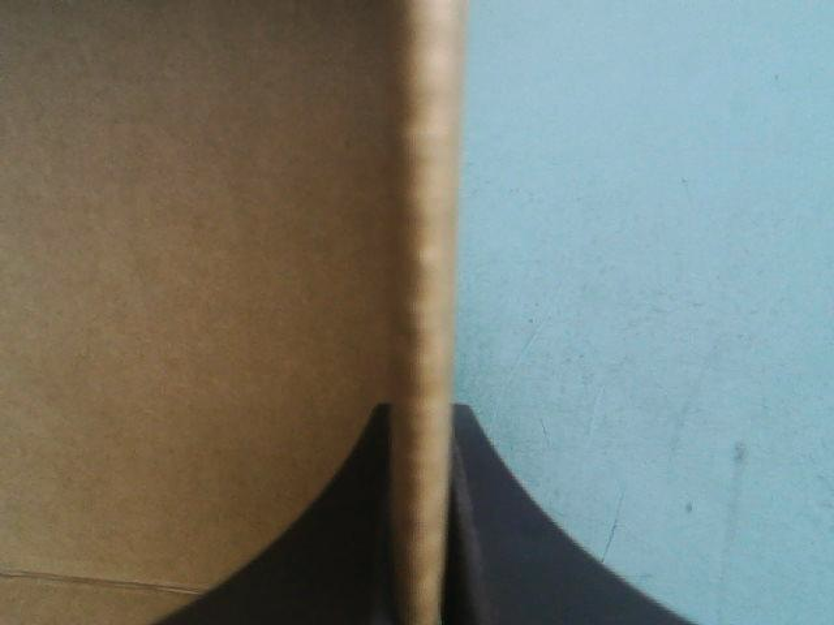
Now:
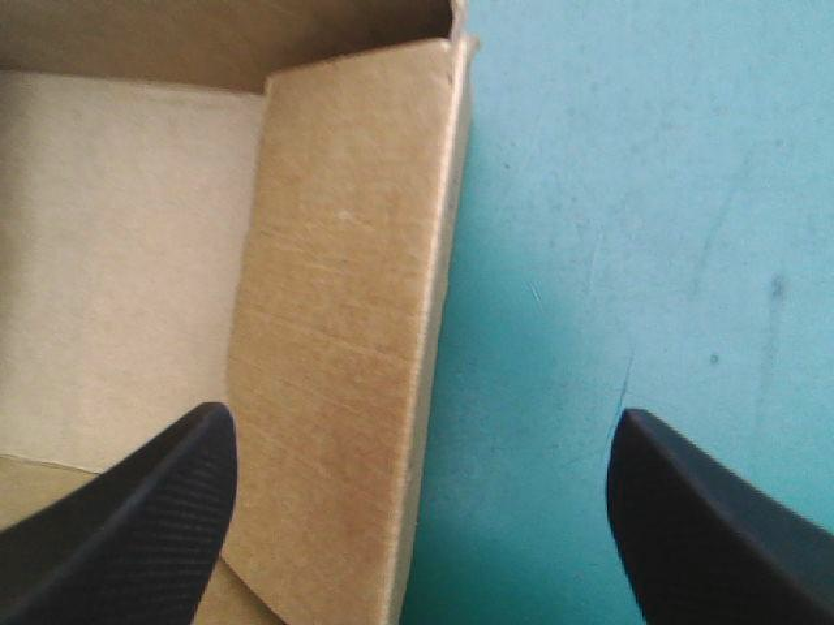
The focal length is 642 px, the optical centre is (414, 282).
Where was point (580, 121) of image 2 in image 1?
[590, 296]
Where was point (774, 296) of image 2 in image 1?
[737, 459]
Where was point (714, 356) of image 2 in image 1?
[689, 505]
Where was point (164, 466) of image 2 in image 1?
on the gripper
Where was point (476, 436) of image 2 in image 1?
hidden
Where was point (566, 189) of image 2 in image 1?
[576, 347]
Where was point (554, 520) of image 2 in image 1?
out of view
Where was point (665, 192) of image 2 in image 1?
[653, 361]
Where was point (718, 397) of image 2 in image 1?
[692, 543]
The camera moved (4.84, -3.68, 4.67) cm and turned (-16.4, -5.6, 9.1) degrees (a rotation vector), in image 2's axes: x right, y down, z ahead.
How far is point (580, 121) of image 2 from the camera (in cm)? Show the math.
In image 1: (590, 296)
Lens distortion: small
Without the rotation = (590, 296) rotated by (16.4, 5.6, -9.1) degrees = (654, 70)
Shift in x = 654 - 580 = 74 px
Pixels from centre = 654 - 414 = 240 px
Depth = (focal length * move right - pixels from centre * move ahead) / shift = (642 * 4.84 - 240 * 4.67) / 74 = (3107.28 - 1120.8) / 74 = 1986.48 / 74 = 26.8 cm
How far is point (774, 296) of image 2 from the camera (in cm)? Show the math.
In image 1: (737, 459)
Lens distortion: small
Without the rotation = (737, 459) rotated by (16.4, 5.6, -9.1) degrees = (821, 217)
Shift in y = 217 - 296 = -79 px
Pixels from centre = 217 - 282 = -65 px
Depth = (focal length * move down - pixels from centre * move ahead) / shift = (642 * (-3.68) - (-65) * 4.67) / (-79) = (-2362.56 - (-303.55)) / (-79) = -2059.01 / (-79) = 26.1 cm
